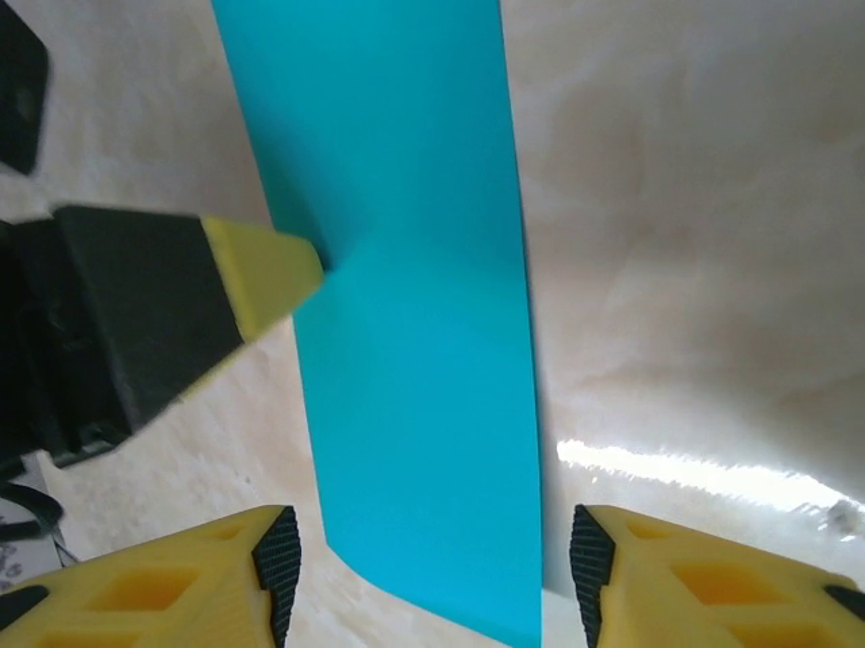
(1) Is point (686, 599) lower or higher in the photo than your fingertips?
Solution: lower
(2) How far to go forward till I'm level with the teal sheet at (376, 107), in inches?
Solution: 3.5 in
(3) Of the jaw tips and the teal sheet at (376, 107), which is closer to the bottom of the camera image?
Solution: the jaw tips
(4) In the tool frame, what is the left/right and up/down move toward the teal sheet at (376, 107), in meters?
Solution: 0.016 m to the left, then 0.064 m up
